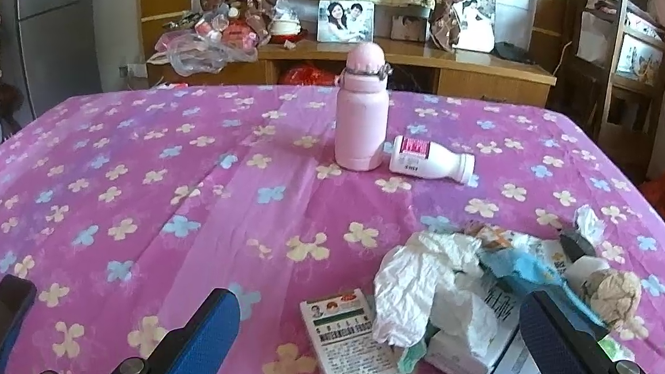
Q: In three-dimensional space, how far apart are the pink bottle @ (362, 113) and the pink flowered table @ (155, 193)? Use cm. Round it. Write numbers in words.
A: Thirty centimetres
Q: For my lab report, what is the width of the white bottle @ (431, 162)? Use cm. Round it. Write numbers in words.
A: Five centimetres
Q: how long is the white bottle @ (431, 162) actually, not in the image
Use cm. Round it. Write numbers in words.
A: Eleven centimetres
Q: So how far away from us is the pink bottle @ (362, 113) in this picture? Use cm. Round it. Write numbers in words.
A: Forty-four centimetres
